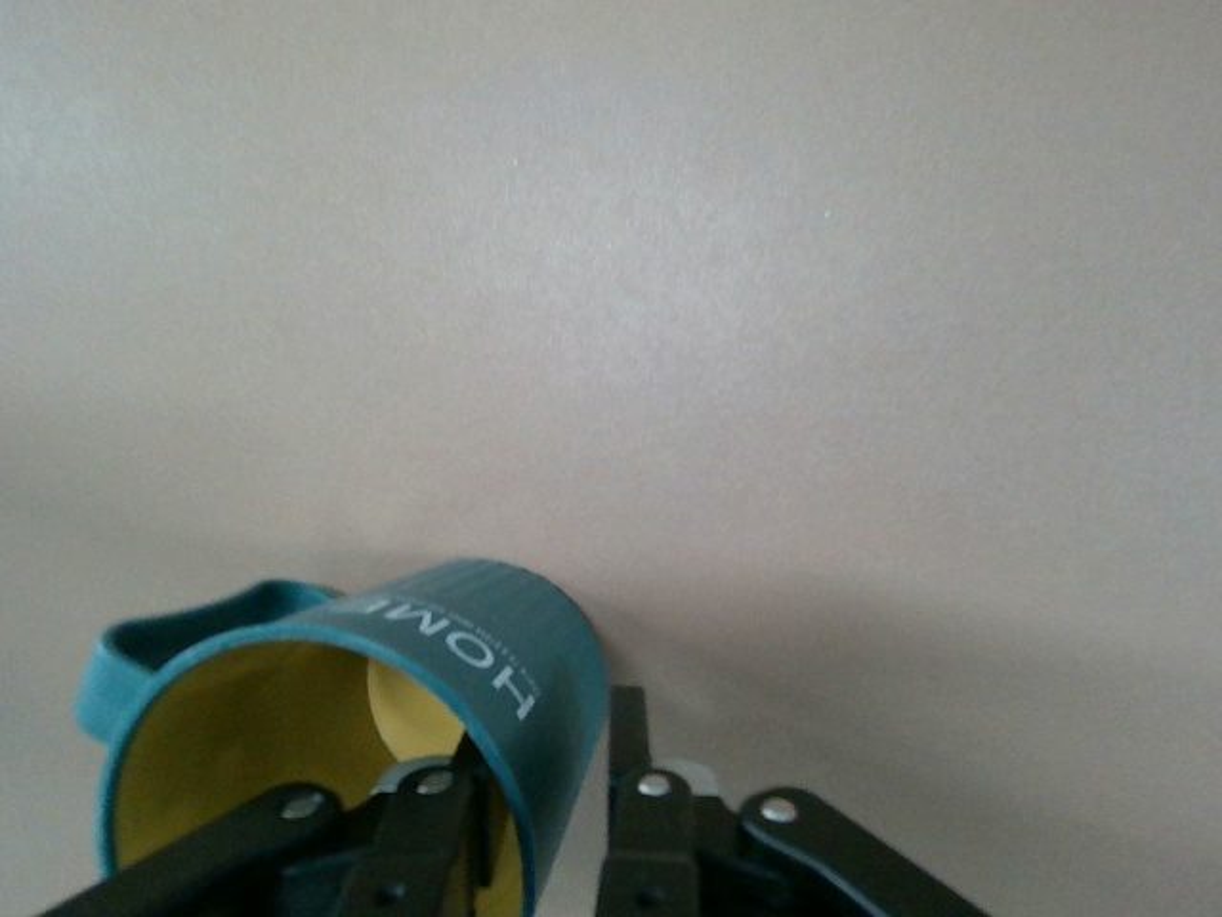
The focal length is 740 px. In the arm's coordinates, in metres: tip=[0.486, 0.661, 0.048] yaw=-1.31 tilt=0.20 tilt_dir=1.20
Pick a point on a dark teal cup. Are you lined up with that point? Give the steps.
Dark teal cup: pixel (461, 640)
Going straight down, the gripper lands at: (567, 730)
Gap right in the picture ≈ -0.017 m
Gap up in the picture ≈ 0.023 m
Picture right, in the arm's axes = (cos(yaw), sin(yaw)) = (cos(-1.31), sin(-1.31)) = (0.258, -0.966)
Picture up, in the arm's axes = (-sin(yaw), cos(yaw)) = (0.966, 0.258)
Move = gap right · picture right + gap up · picture up = -0.017 · (0.258, -0.966) + 0.023 · (0.966, 0.258) = (0.018, 0.022) m
New position = tip + move = (0.486, 0.661) + (0.018, 0.022) = (0.504, 0.683) m
Length of the move = √(0.018² + 0.022²) = 0.028 m
Lined up (within 0.02 m)? 0.028 ≥ 0.02, so no
